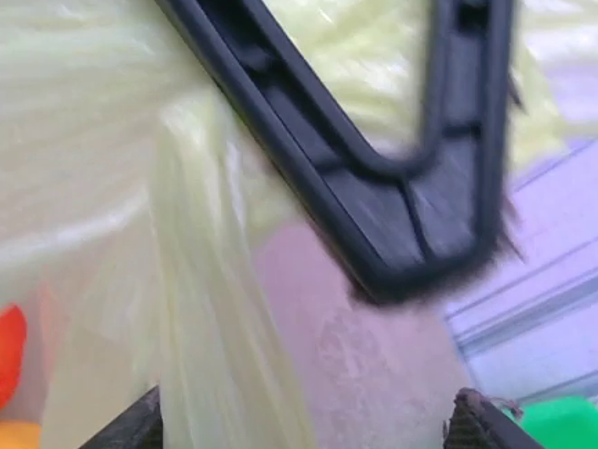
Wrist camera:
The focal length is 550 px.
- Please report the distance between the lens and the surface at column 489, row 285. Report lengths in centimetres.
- approximately 59.6 centimetres
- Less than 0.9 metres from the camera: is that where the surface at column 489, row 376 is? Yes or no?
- yes
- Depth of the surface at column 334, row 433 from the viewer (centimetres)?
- approximately 41.5 centimetres
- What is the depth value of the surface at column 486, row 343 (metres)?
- approximately 0.595 metres
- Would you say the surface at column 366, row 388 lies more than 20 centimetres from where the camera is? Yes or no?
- yes
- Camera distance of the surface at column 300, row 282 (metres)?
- approximately 0.482 metres
